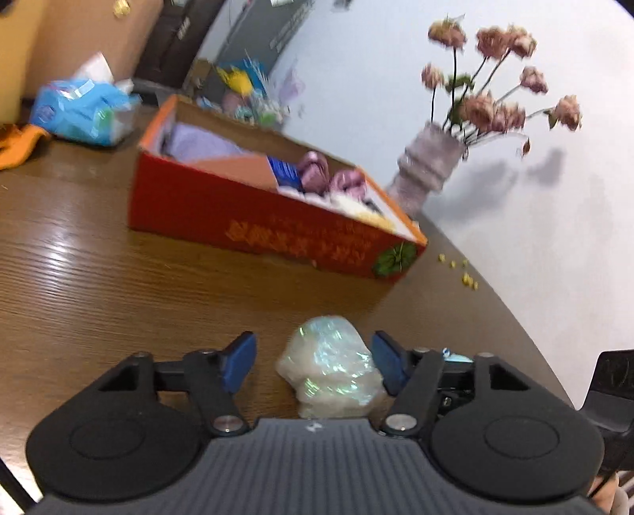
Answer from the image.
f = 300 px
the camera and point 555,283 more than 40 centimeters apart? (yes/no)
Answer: yes
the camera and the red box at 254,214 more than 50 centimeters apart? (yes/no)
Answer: no
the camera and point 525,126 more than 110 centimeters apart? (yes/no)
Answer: no
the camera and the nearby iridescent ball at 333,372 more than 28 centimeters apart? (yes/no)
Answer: no
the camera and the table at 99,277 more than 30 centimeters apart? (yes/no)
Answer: no
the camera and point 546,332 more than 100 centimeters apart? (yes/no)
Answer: no
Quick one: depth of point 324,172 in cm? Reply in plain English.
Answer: 42.1 centimeters from the camera.
